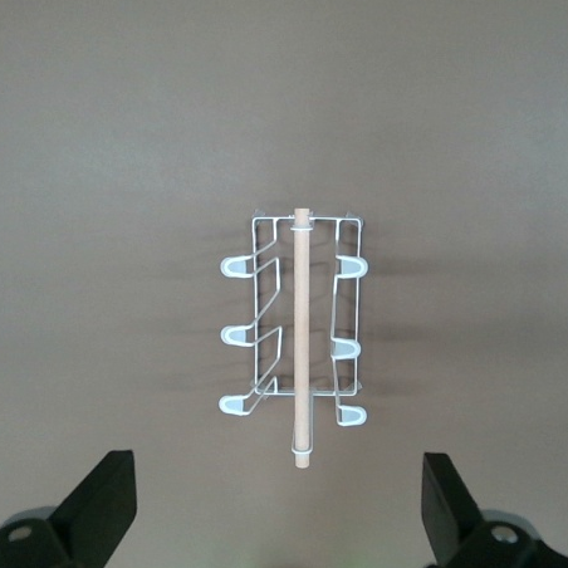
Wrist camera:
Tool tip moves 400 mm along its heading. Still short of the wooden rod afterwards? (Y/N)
N

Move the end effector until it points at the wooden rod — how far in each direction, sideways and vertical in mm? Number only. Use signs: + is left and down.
[-2, -112]

